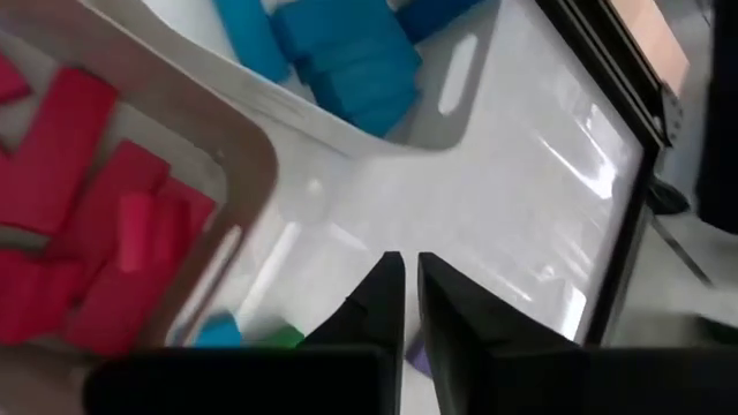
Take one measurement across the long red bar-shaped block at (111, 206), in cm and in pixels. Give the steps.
Physical span ≈ 5.9 cm
Edge pixels: (75, 257), (149, 153)
Span in the image = sqrt((149 - 75)^2 + (257 - 153)^2) = 128 px
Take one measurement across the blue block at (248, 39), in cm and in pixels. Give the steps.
Physical span ≈ 2.5 cm
Edge pixels: (233, 46), (271, 30)
Span in the image = sqrt((271 - 233)^2 + (46 - 30)^2) = 41 px
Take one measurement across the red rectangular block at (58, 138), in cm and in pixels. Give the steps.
Physical span ≈ 7.3 cm
Edge pixels: (19, 226), (87, 75)
Span in the image = sqrt((87 - 19)^2 + (226 - 75)^2) = 166 px
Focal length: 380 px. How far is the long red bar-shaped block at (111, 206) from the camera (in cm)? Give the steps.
Depth = focal length * physical span / span in the image = 380 * 5.9 / 128 = 17.5 cm
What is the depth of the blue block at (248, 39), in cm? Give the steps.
Depth = focal length * physical span / span in the image = 380 * 2.5 / 41 = 23.2 cm
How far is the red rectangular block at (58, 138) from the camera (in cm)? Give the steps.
Depth = focal length * physical span / span in the image = 380 * 7.3 / 166 = 16.7 cm
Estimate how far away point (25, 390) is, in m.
0.14
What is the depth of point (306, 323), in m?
0.24
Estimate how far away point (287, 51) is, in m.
0.23
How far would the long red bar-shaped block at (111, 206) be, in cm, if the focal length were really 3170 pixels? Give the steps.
Depth = focal length * physical span / span in the image = 3170 * 5.9 / 128 = 146.1 cm
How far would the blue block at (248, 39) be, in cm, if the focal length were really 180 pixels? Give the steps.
Depth = focal length * physical span / span in the image = 180 * 2.5 / 41 = 11.0 cm
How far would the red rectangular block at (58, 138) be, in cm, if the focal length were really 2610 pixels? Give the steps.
Depth = focal length * physical span / span in the image = 2610 * 7.3 / 166 = 114.8 cm
